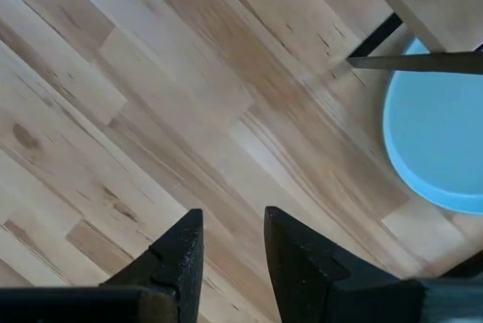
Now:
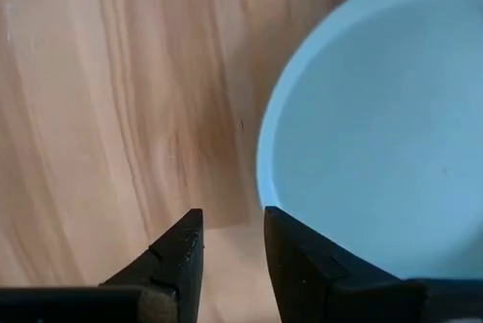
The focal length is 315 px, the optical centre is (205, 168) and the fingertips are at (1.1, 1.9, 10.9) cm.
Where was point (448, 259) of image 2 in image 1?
out of view
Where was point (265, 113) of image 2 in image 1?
[384, 139]
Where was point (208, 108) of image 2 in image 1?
[346, 154]
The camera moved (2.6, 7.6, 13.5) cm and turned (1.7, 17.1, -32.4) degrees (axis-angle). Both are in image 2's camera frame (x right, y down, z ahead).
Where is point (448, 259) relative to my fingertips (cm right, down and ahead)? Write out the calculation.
In image 1: out of view, so can't triangulate
Depth by eye ≈ 19.4 cm
Right of the camera ≈ 15.2 cm
Down from the camera ≈ 5.7 cm
From the fingertips = (right, down, depth) − fingertips = (15.2, 5.7, 19.4) − (1.1, 1.9, 10.9) = (14.1, 3.8, 8.5) cm
Between the fingers? no
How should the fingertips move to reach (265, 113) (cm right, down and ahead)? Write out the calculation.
In image 1: (384, 139)
Lens distortion: small
Corrected for the turn = (384, 139) rotated by (-1.7, -17.1, 32.4) degrees = (266, 216)
Parallax in y = 216 − 113 = 103 px
Pixels from centre = 216 − 168 = 48 px
Depth = (focal length × move down − pixels from centre × move ahead) / parallax = (315 × 7.6 − 48 × 13.5) / 103 = (2394 − 648) / 103 = 1746 / 103 = 17.0 cm
Right of the camera = (x − centre x) × depth / focal length = (265 − 205) × 17.0 / 315 = 3.2 cm
Down from the camera = (y − centre y) × depth / focal length = (113 − 168) × 17.0 / 315 = -3.0 cm
From the fingertips = (right, down, depth) − fingertips = (3.2, -3.0, 17.0) − (1.1, 1.9, 10.9) = (2.1, -4.9, 6.1) cm
Between the fingers? no
